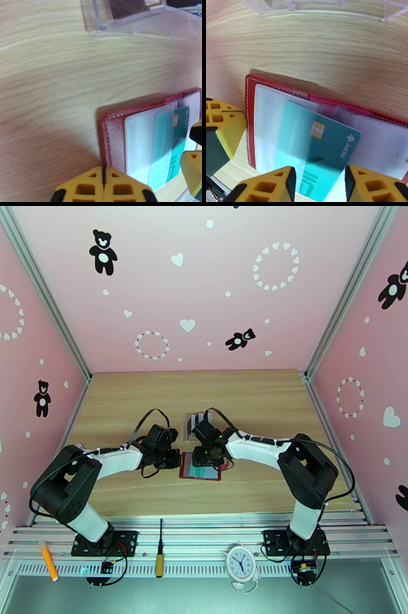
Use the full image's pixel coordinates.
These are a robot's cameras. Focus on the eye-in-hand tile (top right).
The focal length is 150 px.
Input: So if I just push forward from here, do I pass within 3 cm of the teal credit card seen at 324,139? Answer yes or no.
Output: Yes
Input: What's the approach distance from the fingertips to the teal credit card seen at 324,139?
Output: 1.3 cm
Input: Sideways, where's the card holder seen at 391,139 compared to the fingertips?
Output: 4.5 cm right
